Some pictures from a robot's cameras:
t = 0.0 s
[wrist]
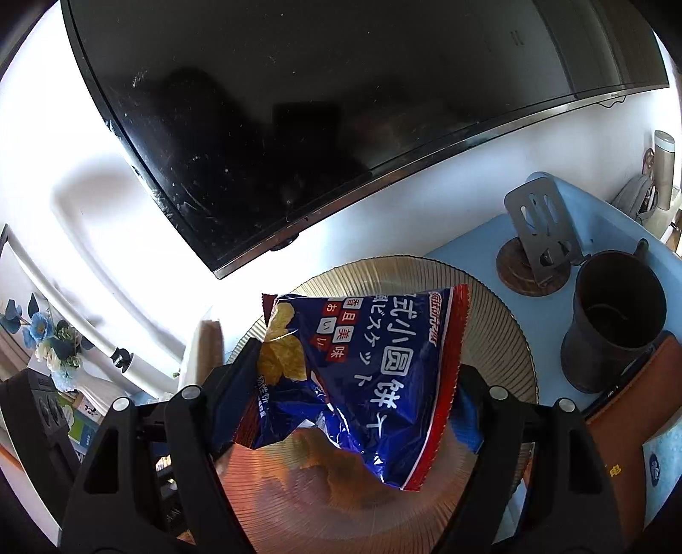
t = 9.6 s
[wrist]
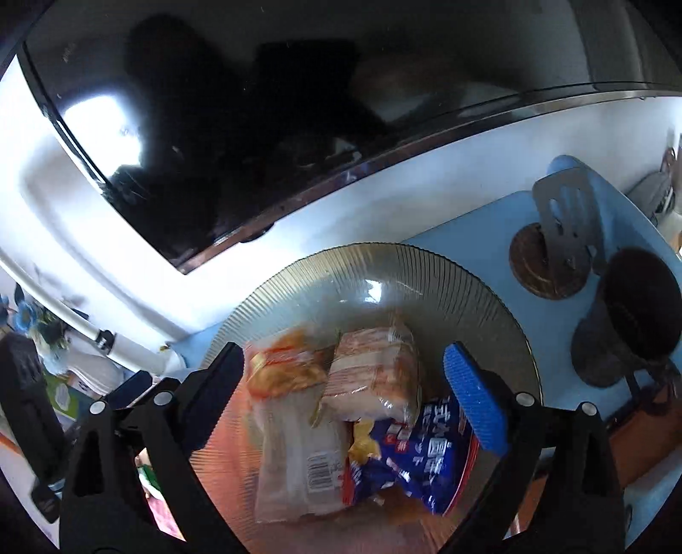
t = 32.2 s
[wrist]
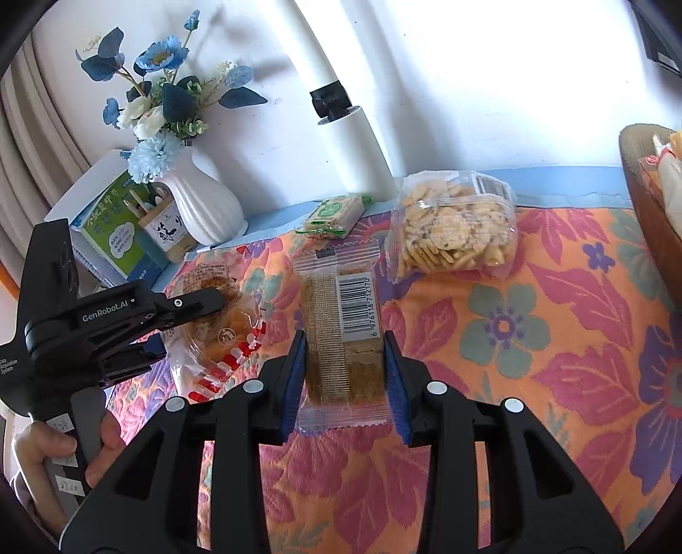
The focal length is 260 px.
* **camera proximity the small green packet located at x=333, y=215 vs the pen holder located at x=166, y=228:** The small green packet.
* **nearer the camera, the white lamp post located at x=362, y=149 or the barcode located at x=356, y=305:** The barcode.
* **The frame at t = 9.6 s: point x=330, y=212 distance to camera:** 249 mm.
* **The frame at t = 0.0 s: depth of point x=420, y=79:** 130 mm.
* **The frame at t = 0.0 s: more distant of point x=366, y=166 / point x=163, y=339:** Point x=163, y=339.
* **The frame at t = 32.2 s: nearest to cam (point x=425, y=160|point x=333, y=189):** Point x=425, y=160.
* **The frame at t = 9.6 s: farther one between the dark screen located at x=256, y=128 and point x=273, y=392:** Point x=273, y=392.
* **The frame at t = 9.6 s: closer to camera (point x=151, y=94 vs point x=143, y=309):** Point x=151, y=94.
